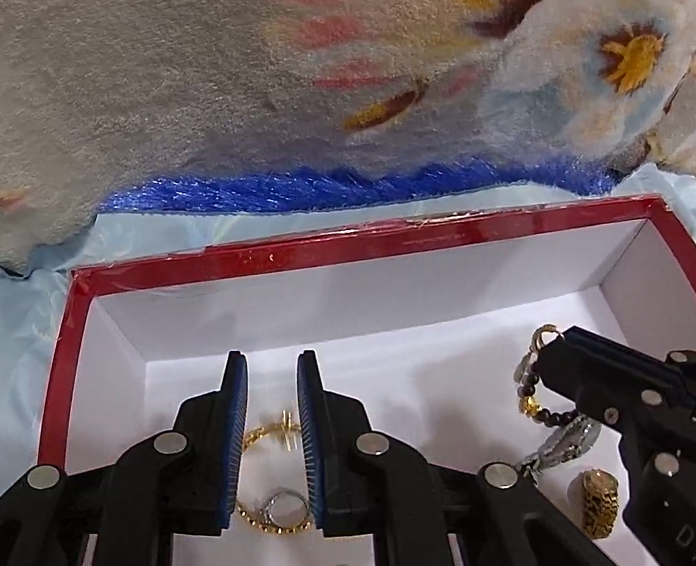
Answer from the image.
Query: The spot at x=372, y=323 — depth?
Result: Roughly 236 mm.
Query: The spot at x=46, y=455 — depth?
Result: Roughly 113 mm.
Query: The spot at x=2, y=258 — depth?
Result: Roughly 252 mm.
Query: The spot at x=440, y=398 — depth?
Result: Roughly 227 mm.
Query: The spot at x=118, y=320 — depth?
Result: Roughly 184 mm.
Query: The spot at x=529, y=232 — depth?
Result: Roughly 199 mm.
